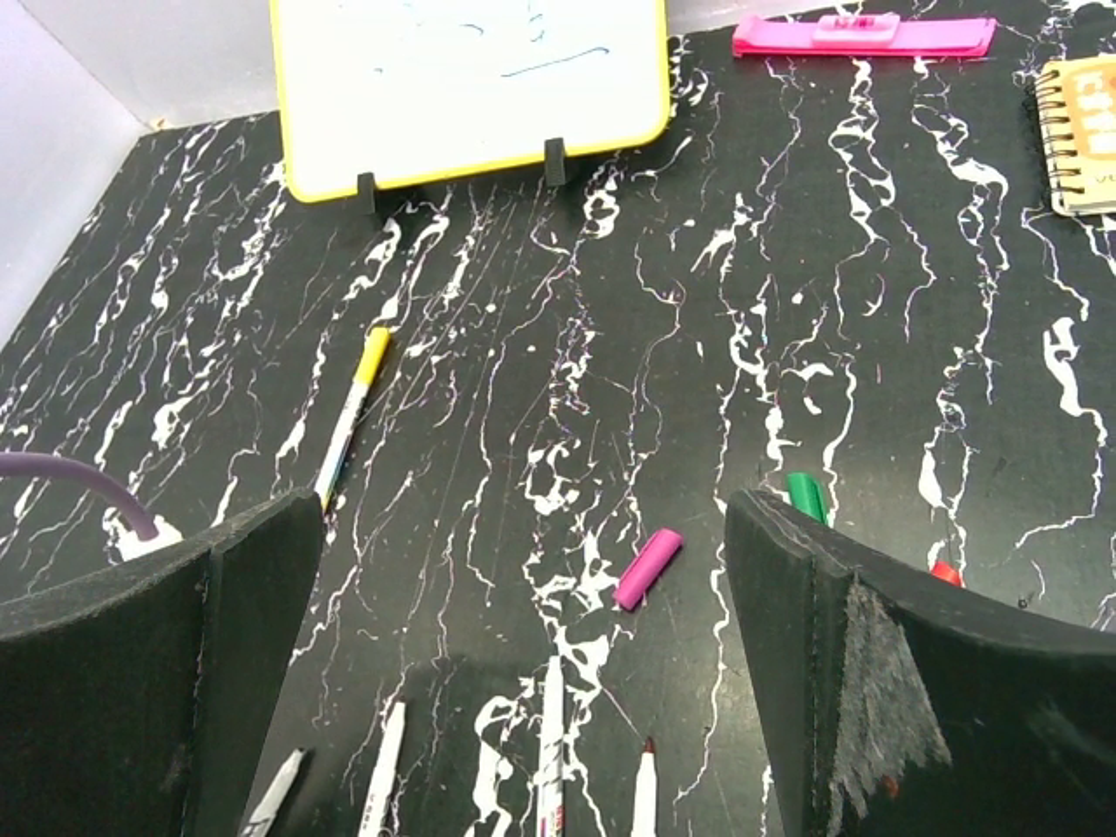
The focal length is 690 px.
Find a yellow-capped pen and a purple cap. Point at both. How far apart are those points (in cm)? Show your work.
Yellow-capped pen: at (377, 339), depth ≈ 45.1 cm
Purple cap: at (653, 558), depth ≈ 31.9 cm
Difference in the image plane ≈ 20.2 cm
Depth difference = 45.1 − 31.9 = 13.2 cm
Distance = √(difference in the image plane² + depth difference²) = √(20.2² + 13.2²) = 24.1 cm
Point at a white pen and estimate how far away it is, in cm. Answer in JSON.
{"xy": [381, 783], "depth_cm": 31.3}
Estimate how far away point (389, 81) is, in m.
0.493
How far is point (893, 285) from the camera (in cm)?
35.8
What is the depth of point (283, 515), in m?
0.126
